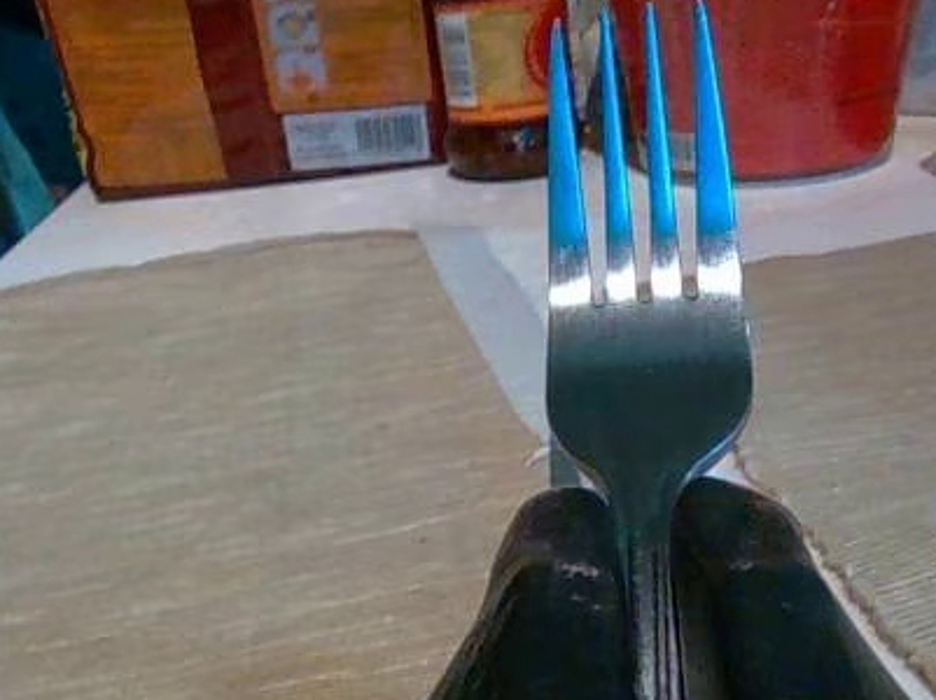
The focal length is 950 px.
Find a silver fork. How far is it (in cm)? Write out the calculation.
Location: (647, 346)
Opposite edges: (552, 422), (743, 422)
Span in the image = 743 − 552 = 191 px
Physical span ≈ 2.3 cm
Distance from the camera = focal length × physical span / span in the image = 950 × 2.3 / 191 = 11.4 cm
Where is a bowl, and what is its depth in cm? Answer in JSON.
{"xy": [808, 1], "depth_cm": 31.9}
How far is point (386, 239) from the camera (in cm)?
33.0
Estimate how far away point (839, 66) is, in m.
0.334
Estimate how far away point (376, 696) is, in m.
0.133
